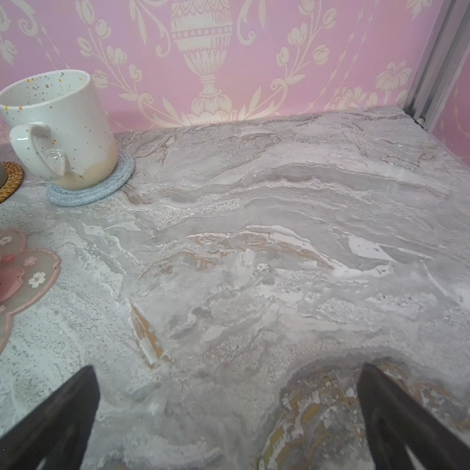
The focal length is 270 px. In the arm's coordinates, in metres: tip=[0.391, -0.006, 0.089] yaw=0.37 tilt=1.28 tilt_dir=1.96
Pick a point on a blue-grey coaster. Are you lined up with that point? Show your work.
Blue-grey coaster: pixel (63, 196)
Spot straight below the gripper: (235, 433)
Error right in the image ≈ -0.188 m
Error up in the image ≈ 0.211 m
Image right, in the arm's axes = (cos(yaw), sin(yaw)) = (cos(0.37), sin(0.37)) = (0.932, 0.362)
Image up, in the arm's axes = (-sin(yaw), cos(yaw)) = (-0.362, 0.932)
Move = error right × image right + error up × image up = -0.188 × (0.932, 0.362) + 0.211 × (-0.362, 0.932) = (-0.252, 0.129) m
New position = tip + move = (0.391, -0.006) + (-0.252, 0.129) = (0.139, 0.123) m
Distance to move = √((-0.252)² + 0.129²) = 0.283 m
Lined up (within 0.02 m)? 0.283 ≥ 0.02, so no
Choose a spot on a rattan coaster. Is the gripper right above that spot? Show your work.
Rattan coaster: pixel (13, 169)
Spot straight below the gripper: (235, 433)
Error right in the image ≈ -0.284 m
Error up in the image ≈ 0.277 m
Image right, in the arm's axes = (cos(yaw), sin(yaw)) = (cos(0.37), sin(0.37)) = (0.932, 0.362)
Image up, in the arm's axes = (-sin(yaw), cos(yaw)) = (-0.362, 0.932)
Move = error right × image right + error up × image up = -0.284 × (0.932, 0.362) + 0.277 × (-0.362, 0.932) = (-0.365, 0.155) m
New position = tip + move = (0.391, -0.006) + (-0.365, 0.155) = (0.026, 0.149) m
Distance to move = √((-0.365)² + 0.155²) = 0.397 m
Lined up (within 0.02 m)? 0.397 ≥ 0.02, so no
